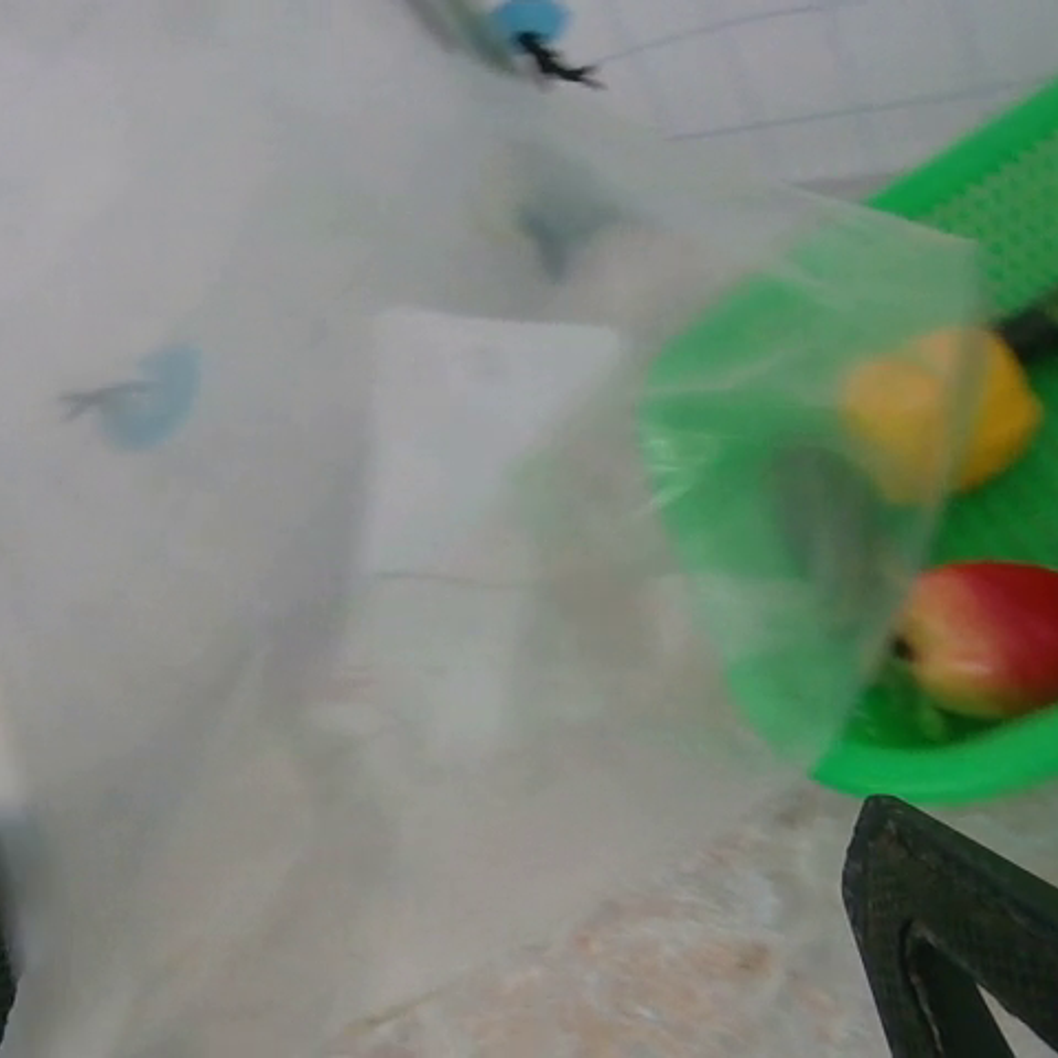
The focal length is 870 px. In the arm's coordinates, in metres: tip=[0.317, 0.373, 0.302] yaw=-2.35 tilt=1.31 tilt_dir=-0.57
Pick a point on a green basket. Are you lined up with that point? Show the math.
Green basket: at (1028, 186)
Going straight down, the gripper lands: below the picture
Offset right in the picture: about 0.159 m
Offset up in the picture: about 0.327 m
Picture right, in the arm's axes = (cos(yaw), sin(yaw)) = (cos(-2.35), sin(-2.35)) = (-0.703, -0.711)
Picture up, in the arm's axes = (-sin(yaw), cos(yaw)) = (0.711, -0.703)
Move = offset right * picture right + offset up * picture up = 0.159 * (-0.703, -0.711) + 0.327 * (0.711, -0.703) = (0.121, -0.343) m
Goal = tip + move = (0.317, 0.373) + (0.121, -0.343) = (0.438, 0.030) m
Length of the move = sqrt(0.121^2 + (-0.343)^2) = 0.364 m
Lined up (within 0.02 m)? 0.364 >= 0.02, so no
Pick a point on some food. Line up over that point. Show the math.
Food: at (907, 397)
Going straight down, the gripper lands: below the picture
Offset right in the picture: about 0.076 m
Offset up in the picture: about 0.256 m
Picture right, in the arm's axes = (cos(yaw), sin(yaw)) = (cos(-2.35), sin(-2.35)) = (-0.703, -0.711)
Picture up, in the arm's axes = (-sin(yaw), cos(yaw)) = (0.711, -0.703)
Move = offset right * picture right + offset up * picture up = 0.076 * (-0.703, -0.711) + 0.256 * (0.711, -0.703) = (0.129, -0.234) m
Goal = tip + move = (0.317, 0.373) + (0.129, -0.234) = (0.446, 0.139) m
Length of the move = sqrt(0.129^2 + (-0.234)^2) = 0.267 m
Already lined up (within 0.02 m)? 0.267 >= 0.02, so no
